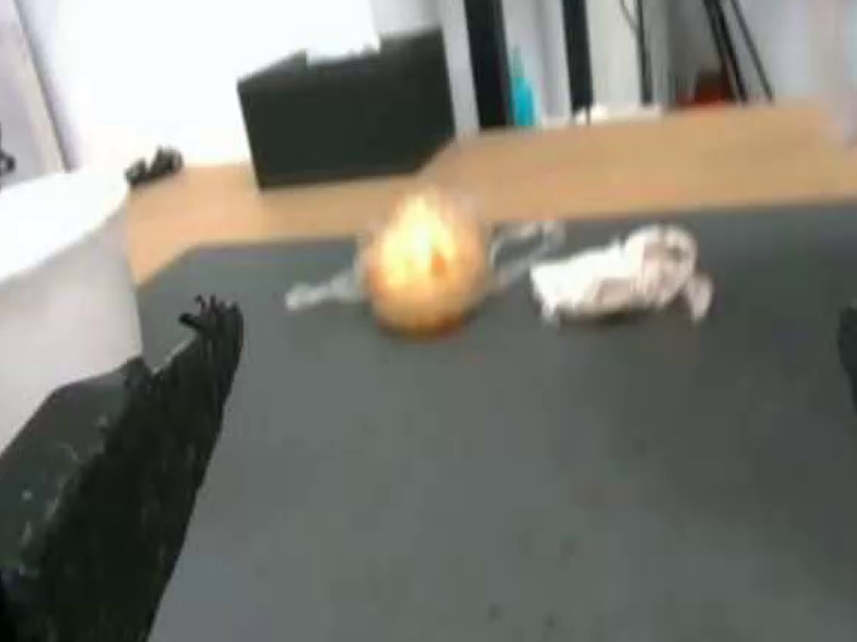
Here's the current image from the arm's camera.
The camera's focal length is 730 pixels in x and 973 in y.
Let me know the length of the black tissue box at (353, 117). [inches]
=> My estimate is 8.9 inches.
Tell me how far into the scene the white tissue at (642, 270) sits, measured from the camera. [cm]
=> 42.1 centimetres, roughly.
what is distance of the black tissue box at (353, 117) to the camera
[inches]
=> Estimated at 29.9 inches.
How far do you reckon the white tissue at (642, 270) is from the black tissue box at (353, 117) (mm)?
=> roughly 433 millimetres
